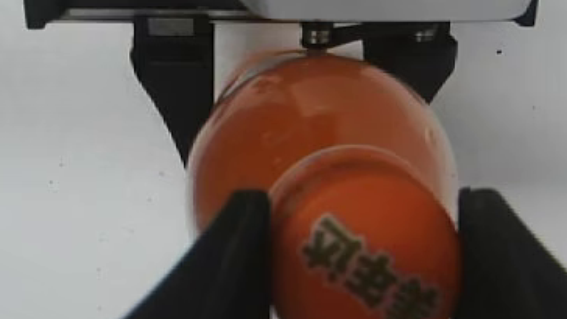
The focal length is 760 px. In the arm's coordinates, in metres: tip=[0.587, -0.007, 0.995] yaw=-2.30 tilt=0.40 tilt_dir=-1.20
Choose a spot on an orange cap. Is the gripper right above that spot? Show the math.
Orange cap: at (363, 279)
Going straight down, the gripper lands at: (366, 251)
Gap right in the picture: about -0.004 m
Gap up in the picture: about -0.001 m
Picture right, in the arm's axes = (cos(yaw), sin(yaw)) = (cos(-2.30), sin(-2.30)) = (-0.666, -0.746)
Picture up, in the arm's axes = (-sin(yaw), cos(yaw)) = (0.746, -0.666)
Move = gap right * picture right + gap up * picture up = -0.004 * (-0.666, -0.746) + (-0.001) * (0.746, -0.666) = (0.002, 0.004) m
Target = tip + move = (0.587, -0.007) + (0.002, 0.004) = (0.589, -0.003) m
Distance to move = sqrt(0.002^2 + 0.004^2) = 0.004 m
Lined up (within 0.02 m)? 0.004 < 0.02, so yes
